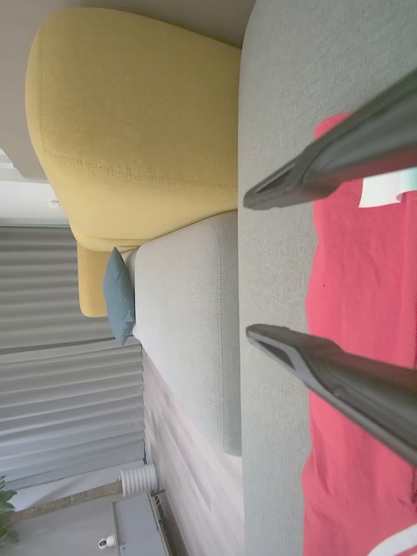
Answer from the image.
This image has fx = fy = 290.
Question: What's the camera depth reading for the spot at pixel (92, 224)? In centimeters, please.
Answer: about 102.5 centimeters

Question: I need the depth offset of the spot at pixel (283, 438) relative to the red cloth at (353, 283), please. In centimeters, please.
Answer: about 13.1 centimeters

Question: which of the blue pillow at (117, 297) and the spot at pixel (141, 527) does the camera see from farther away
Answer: the spot at pixel (141, 527)

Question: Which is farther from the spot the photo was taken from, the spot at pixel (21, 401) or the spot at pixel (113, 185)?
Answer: the spot at pixel (21, 401)

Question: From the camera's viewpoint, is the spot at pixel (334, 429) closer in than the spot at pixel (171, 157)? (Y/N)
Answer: Y

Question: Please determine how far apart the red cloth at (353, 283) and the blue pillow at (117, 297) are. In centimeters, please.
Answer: about 162.6 centimeters

